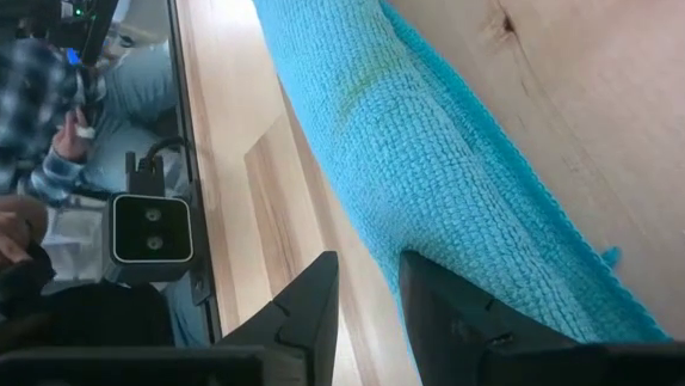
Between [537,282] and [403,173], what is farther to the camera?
[403,173]

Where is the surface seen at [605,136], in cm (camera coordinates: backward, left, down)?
(-10.4, -7.0, -1.5)

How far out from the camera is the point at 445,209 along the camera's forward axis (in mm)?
100

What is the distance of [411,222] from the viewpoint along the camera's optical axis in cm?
10.6

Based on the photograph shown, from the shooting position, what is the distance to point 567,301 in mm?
87

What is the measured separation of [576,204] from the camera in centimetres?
10.7

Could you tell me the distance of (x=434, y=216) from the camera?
0.333 feet

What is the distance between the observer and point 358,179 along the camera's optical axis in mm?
121

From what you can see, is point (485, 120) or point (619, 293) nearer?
point (619, 293)

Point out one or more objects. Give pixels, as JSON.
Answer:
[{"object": "plaid sleeve", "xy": [20, 89]}]

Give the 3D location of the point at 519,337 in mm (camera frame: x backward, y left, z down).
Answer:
(-61, -28, 23)

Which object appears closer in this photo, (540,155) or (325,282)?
(325,282)

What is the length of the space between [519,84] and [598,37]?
2.3cm

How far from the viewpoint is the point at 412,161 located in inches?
4.28

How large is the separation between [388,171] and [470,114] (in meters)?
0.03

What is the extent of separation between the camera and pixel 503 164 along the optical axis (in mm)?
112

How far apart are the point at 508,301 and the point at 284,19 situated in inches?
4.93

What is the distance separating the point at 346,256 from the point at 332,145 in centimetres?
5.9
